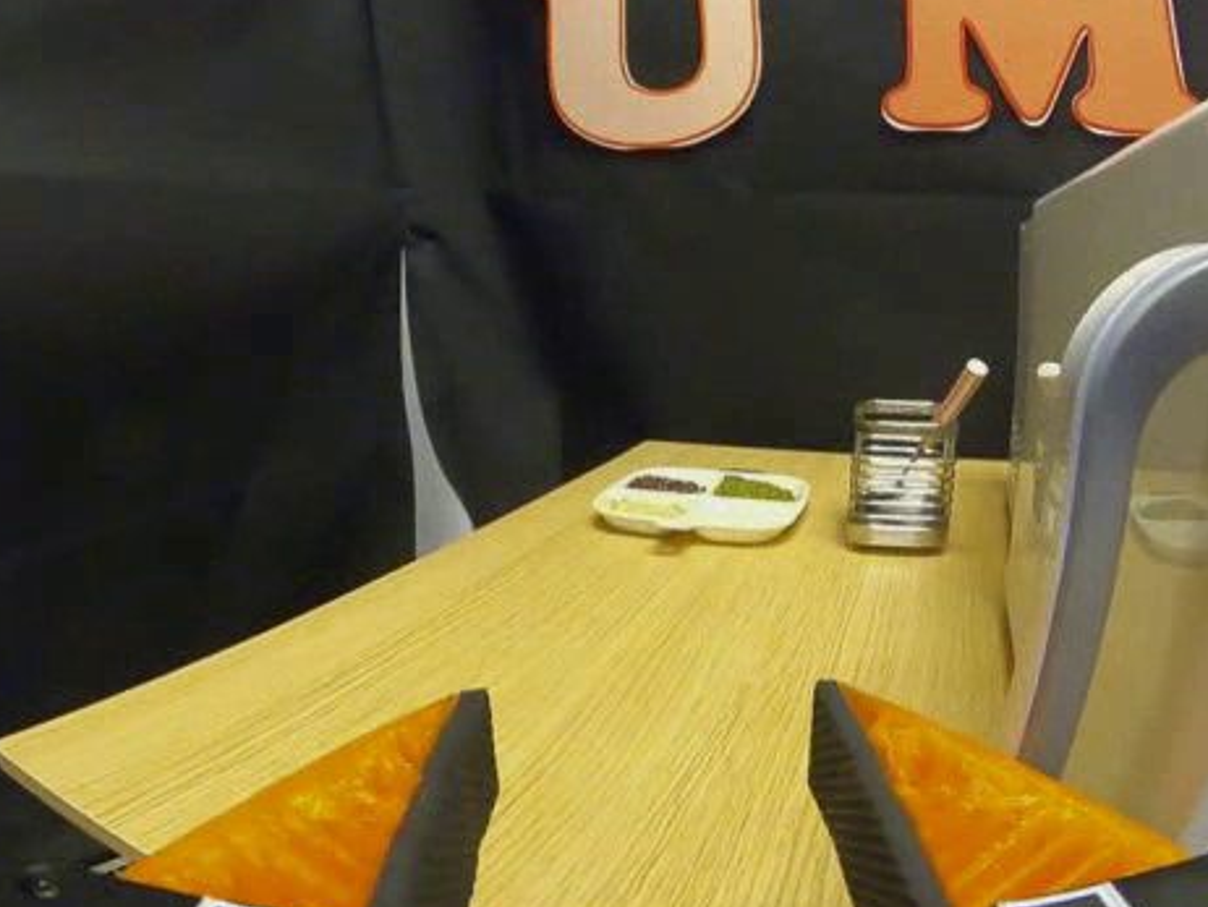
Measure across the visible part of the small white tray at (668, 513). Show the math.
Actual span: about 16.8 cm
Edge pixels: (597, 496), (803, 510)
Span in the image = sqrt((803 - 597)^2 + (510 - 496)^2) = 206 px
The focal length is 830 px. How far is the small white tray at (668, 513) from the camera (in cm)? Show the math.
Distance from the camera = focal length * actual span / span in the image = 830 * 16.8 / 206 = 67.7 cm
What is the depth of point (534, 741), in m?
0.323
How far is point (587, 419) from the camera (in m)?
1.136
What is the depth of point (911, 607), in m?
0.471
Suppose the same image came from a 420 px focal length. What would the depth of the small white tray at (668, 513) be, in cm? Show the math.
Distance from the camera = focal length * actual span / span in the image = 420 * 16.8 / 206 = 34.3 cm
